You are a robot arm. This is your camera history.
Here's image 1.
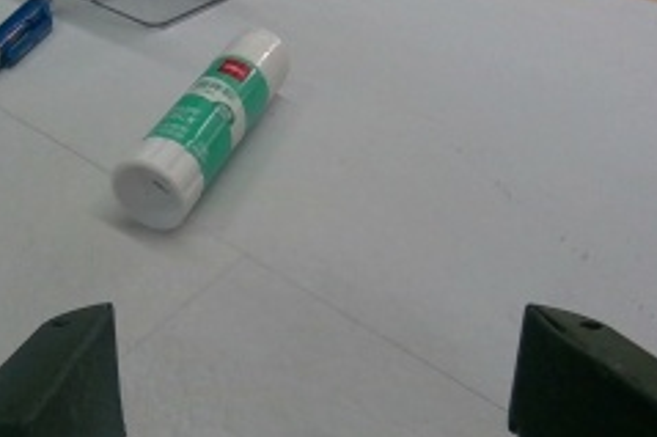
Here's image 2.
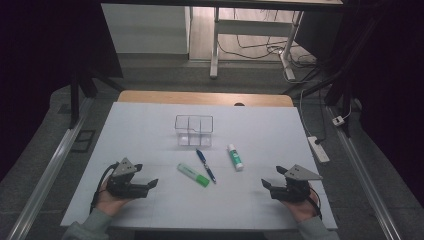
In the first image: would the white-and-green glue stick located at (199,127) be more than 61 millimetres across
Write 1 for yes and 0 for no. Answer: 0
